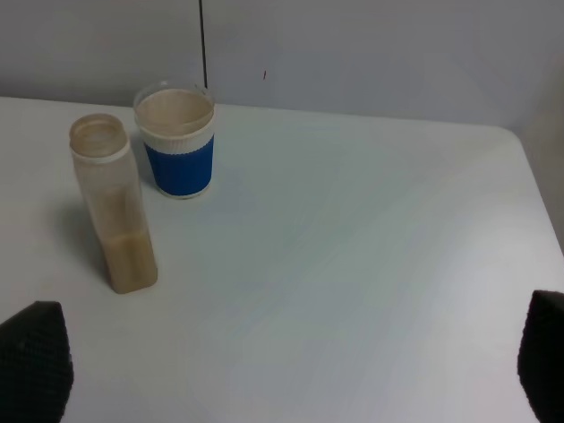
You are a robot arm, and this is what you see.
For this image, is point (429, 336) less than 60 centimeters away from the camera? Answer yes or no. yes
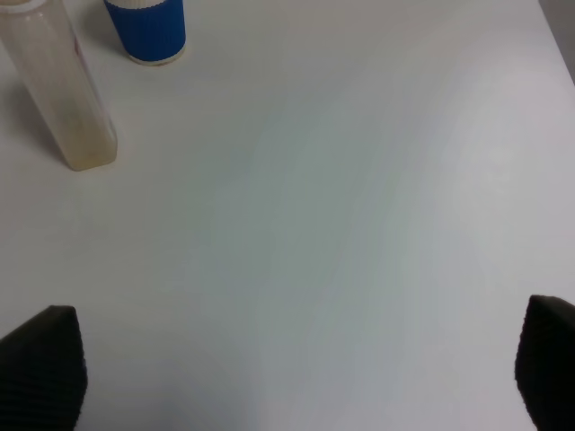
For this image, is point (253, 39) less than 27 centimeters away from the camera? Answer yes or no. no
